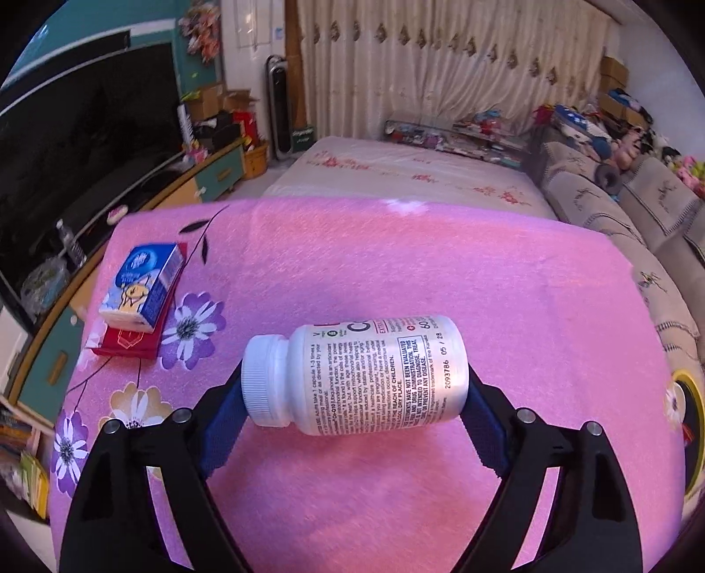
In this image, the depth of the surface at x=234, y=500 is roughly 9.4 cm.
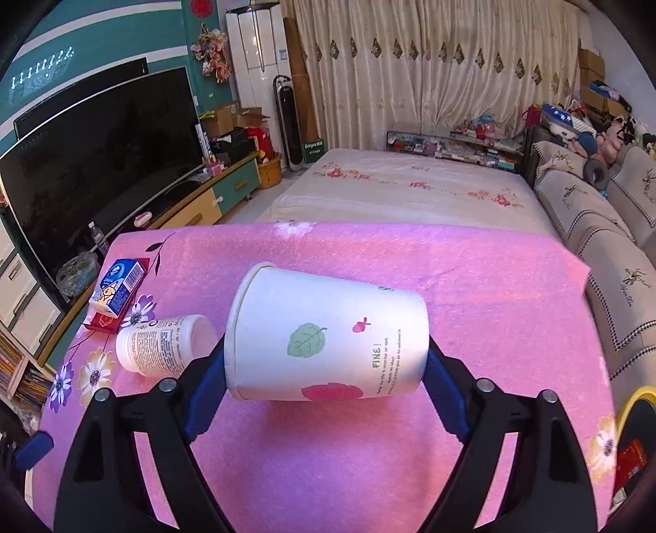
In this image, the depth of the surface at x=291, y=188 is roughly 164.7 cm.
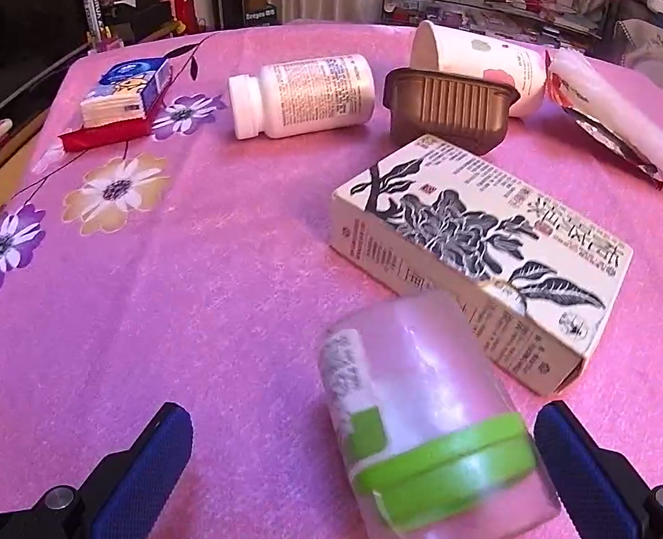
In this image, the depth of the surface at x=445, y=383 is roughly 9.9 cm.
